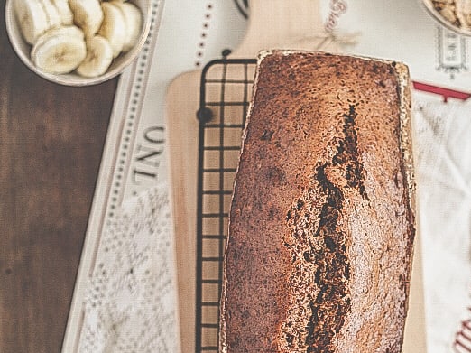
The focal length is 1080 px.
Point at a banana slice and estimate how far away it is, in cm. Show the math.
Position in the image: (60, 50)
Edges: (32, 61), (83, 39)
Size in pixels = √((83 − 32)² + (61 − 39)²) = 56 px
True size ≈ 3.4 cm
Depth = focal length × true size / size in pixels = 1080 × 3.4 / 56 = 65.6 cm
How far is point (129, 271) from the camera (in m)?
0.715
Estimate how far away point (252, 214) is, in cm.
60.9
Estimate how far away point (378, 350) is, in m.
0.607
